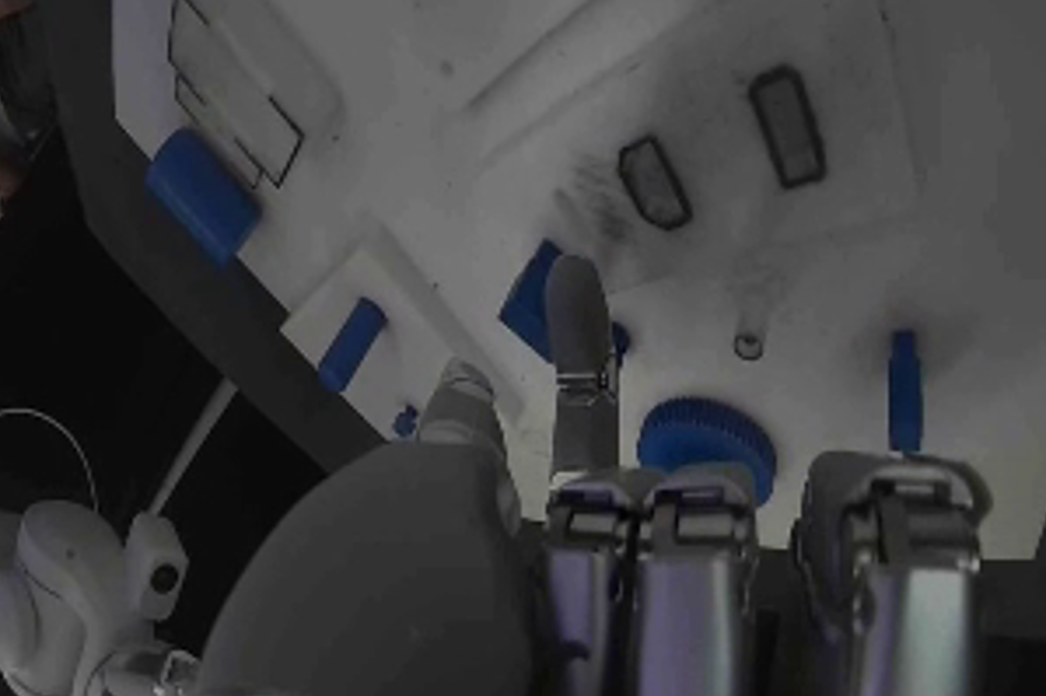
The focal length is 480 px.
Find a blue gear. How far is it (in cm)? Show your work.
Location: (683, 428)
Edge pixels: (644, 420), (773, 465)
Size in the image = sqrt((773 - 644)**2 + (465 - 420)**2) = 137 px
Actual size ~ 5.4 cm
Depth = focal length * actual size / size in the image = 480 * 5.4 / 137 = 18.9 cm
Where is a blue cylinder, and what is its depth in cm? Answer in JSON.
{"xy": [183, 176], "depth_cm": 19.2}
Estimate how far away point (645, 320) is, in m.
0.163
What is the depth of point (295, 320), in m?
0.271
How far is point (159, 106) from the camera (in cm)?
19.6
